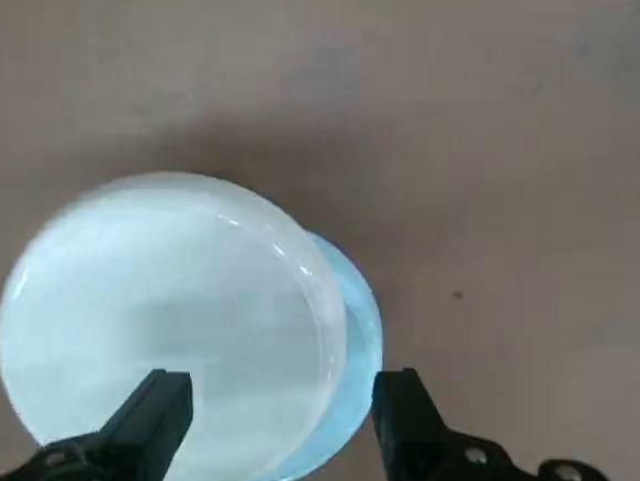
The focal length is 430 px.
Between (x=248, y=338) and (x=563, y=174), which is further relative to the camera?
(x=563, y=174)

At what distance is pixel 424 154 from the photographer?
246mm

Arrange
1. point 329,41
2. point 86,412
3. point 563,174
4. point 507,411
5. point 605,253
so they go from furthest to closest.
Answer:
point 507,411 → point 605,253 → point 563,174 → point 329,41 → point 86,412

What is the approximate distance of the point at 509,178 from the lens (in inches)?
10.27

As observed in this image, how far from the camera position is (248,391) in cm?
20.7

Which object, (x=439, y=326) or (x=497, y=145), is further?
(x=439, y=326)

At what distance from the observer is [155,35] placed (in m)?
0.203

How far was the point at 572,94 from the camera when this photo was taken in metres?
0.254

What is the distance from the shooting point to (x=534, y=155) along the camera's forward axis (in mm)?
260

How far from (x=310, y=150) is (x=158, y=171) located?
0.266 ft

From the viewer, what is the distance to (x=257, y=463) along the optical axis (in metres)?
0.218

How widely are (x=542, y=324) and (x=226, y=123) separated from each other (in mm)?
248

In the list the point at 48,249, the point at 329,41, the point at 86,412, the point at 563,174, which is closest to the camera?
the point at 48,249

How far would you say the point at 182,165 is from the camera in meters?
0.222

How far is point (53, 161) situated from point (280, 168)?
114 mm

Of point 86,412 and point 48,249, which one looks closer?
point 48,249

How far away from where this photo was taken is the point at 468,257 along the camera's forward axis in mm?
270

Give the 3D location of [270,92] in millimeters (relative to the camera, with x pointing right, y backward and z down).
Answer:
(-26, -221, -77)

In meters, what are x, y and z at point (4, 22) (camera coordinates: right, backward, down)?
(-0.143, -0.190, -0.099)

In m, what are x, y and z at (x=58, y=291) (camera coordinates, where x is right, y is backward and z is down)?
(-0.111, -0.177, 0.022)

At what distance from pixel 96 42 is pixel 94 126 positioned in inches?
1.55

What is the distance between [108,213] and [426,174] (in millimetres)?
170

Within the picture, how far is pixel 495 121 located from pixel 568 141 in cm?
5.2
